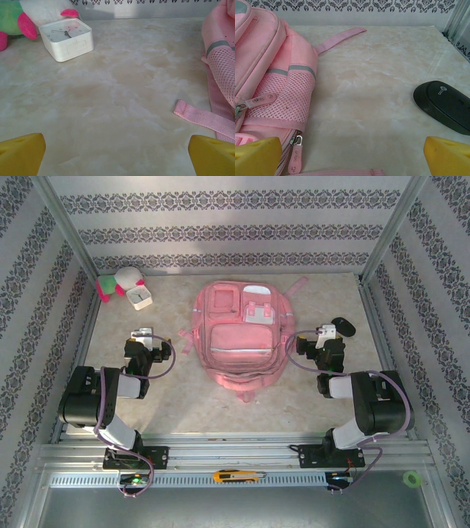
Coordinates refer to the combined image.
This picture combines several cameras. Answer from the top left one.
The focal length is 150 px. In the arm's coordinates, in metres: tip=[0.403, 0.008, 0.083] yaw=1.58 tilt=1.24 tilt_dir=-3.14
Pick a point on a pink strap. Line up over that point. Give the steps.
Pink strap: pixel (205, 119)
Spot straight below the gripper: (115, 173)
Offset right in the picture: about 0.115 m
Offset up in the picture: about 0.060 m
Picture right, in the arm's axes = (cos(yaw), sin(yaw)) = (cos(1.58), sin(1.58)) = (-0.009, 1.000)
Picture up, in the arm's axes = (-sin(yaw), cos(yaw)) = (-1.000, -0.009)
Move = offset right * picture right + offset up * picture up = 0.115 * (-0.009, 1.000) + 0.060 * (-1.000, -0.009) = (-0.061, 0.114) m
New position = tip + move = (0.403, 0.008) + (-0.061, 0.114) = (0.342, 0.122) m
Distance to move = sqrt((-0.061)^2 + 0.114^2) = 0.129 m
Lined up before the move (within 0.02 m)? 0.129 >= 0.02, so no
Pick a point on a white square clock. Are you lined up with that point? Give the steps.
White square clock: pixel (66, 38)
Spot straight below the gripper: (115, 173)
Offset right in the picture: about -0.092 m
Offset up in the picture: about 0.211 m
Picture right, in the arm's axes = (cos(yaw), sin(yaw)) = (cos(1.58), sin(1.58)) = (-0.009, 1.000)
Picture up, in the arm's axes = (-sin(yaw), cos(yaw)) = (-1.000, -0.009)
Move = offset right * picture right + offset up * picture up = -0.092 * (-0.009, 1.000) + 0.211 * (-1.000, -0.009) = (-0.210, -0.094) m
New position = tip + move = (0.403, 0.008) + (-0.210, -0.094) = (0.193, -0.086) m
Distance to move = sqrt((-0.210)^2 + (-0.094)^2) = 0.230 m
Lined up (within 0.02 m)? 0.230 >= 0.02, so no
